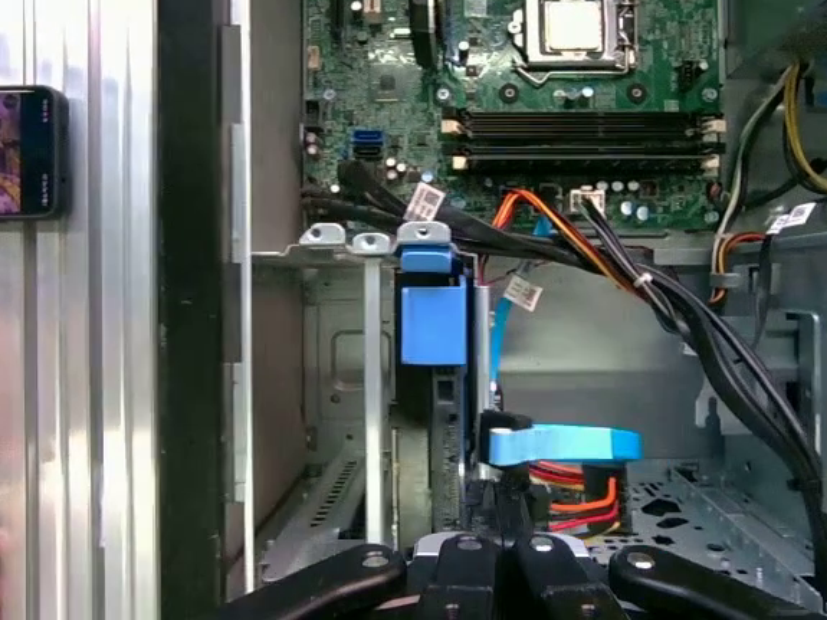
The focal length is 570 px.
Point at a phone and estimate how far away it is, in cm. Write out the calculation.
Pixel: (33, 110)
Endpoints: (33, 87), (33, 219)
Apparent size = 219 − 87 = 132 px
True size ≈ 7.9 cm
Distance from the camera = focal length × true size ÷ apparent size = 570 × 7.9 ÷ 132 = 34.1 cm
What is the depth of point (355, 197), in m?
0.30
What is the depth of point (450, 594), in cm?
9.3
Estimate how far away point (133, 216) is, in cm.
34.9
